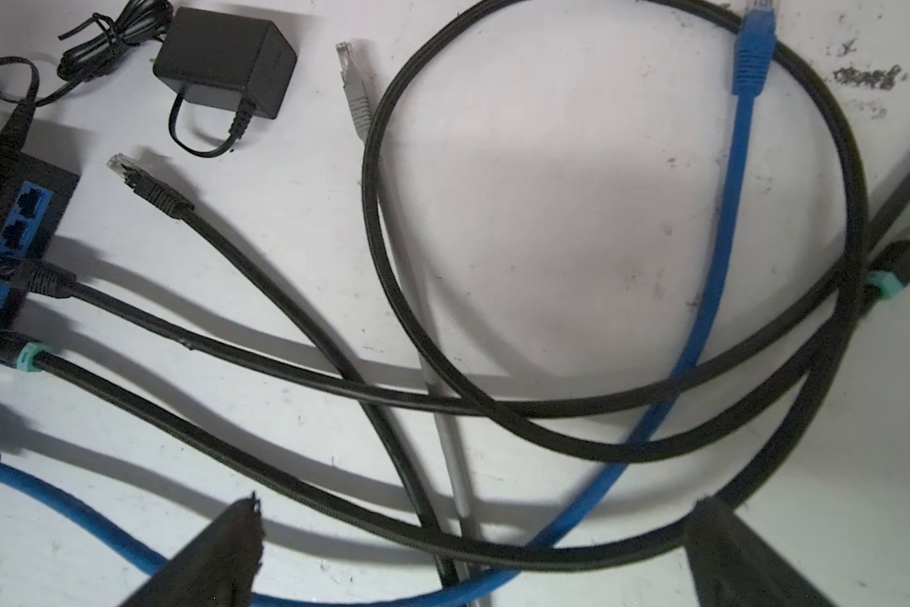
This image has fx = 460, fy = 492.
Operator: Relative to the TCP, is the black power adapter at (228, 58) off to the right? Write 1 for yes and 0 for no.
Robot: 0
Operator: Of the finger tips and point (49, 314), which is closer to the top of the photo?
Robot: point (49, 314)
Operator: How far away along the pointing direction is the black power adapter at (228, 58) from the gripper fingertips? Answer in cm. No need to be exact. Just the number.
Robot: 16
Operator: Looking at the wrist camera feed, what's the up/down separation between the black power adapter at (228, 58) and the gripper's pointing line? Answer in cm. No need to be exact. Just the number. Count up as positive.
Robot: 7
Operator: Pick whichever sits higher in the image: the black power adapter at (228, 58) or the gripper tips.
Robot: the black power adapter at (228, 58)
